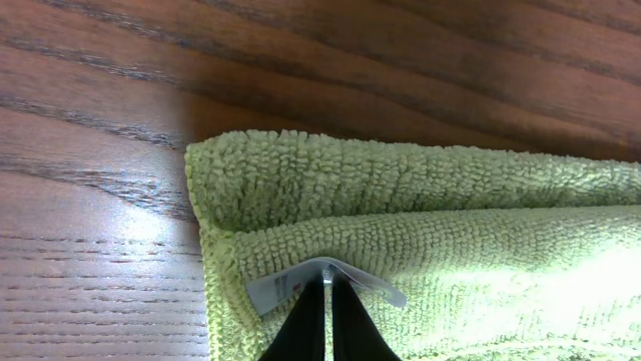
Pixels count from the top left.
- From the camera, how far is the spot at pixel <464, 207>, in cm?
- 9.5 cm.
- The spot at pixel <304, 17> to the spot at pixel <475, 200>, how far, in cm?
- 6.8 cm.
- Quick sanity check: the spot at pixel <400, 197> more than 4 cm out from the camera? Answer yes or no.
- Yes.
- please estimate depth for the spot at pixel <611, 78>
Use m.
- 0.098 m.
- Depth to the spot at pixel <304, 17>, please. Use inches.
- 3.0 in.
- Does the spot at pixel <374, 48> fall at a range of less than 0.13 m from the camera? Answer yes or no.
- Yes.
